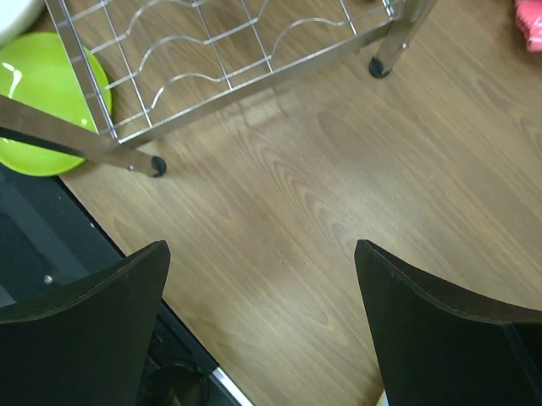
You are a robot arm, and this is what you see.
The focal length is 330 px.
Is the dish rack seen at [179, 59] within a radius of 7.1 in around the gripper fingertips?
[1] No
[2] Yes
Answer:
1
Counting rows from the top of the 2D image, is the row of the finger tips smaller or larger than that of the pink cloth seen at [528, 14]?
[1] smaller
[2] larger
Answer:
2
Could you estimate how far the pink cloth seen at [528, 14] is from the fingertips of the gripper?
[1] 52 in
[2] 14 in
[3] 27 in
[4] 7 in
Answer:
2
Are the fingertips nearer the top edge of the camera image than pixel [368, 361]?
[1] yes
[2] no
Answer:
1
